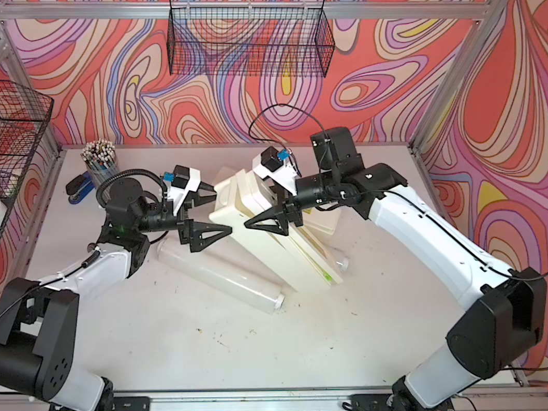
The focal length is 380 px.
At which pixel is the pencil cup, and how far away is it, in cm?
(99, 157), 95.0 cm
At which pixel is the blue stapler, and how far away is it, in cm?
(79, 186), 107.3 cm
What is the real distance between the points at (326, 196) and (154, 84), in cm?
65.0
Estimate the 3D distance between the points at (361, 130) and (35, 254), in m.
1.037
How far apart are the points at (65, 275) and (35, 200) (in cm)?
71.4
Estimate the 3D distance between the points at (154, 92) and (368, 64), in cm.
61.3
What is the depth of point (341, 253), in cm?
95.6
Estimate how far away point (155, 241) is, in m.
0.772
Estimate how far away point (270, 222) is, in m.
0.685
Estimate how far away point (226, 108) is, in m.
1.167
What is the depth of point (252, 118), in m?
1.194
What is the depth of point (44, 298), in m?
0.486
